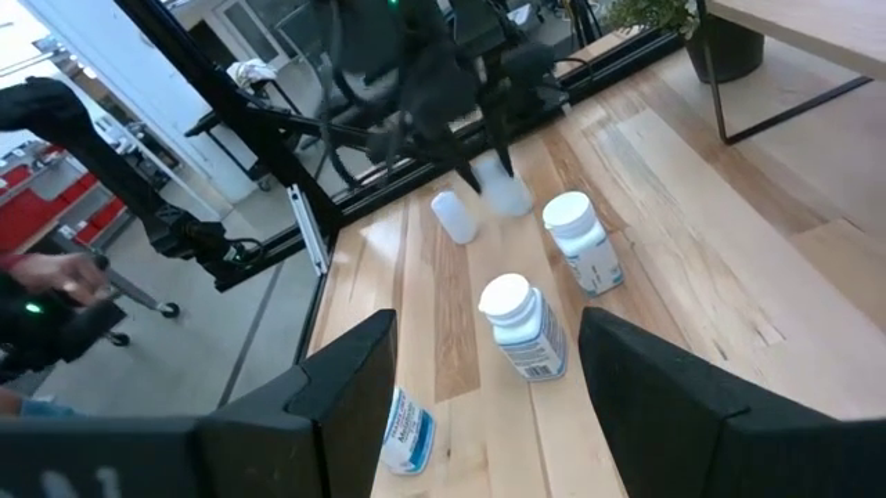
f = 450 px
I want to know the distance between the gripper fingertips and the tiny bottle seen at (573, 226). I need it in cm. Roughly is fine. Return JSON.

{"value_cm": 27}

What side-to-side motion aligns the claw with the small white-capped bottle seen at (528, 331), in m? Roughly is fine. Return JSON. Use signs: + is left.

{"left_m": -0.05}

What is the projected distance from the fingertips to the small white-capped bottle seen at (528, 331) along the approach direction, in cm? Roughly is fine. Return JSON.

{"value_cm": 19}

